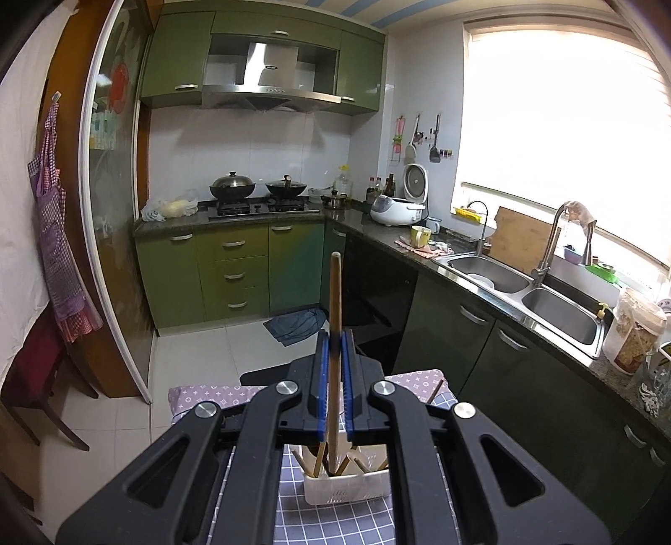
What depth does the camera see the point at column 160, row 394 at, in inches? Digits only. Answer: 43
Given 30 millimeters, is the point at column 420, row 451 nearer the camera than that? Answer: No
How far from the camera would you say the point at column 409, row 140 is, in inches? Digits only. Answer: 64
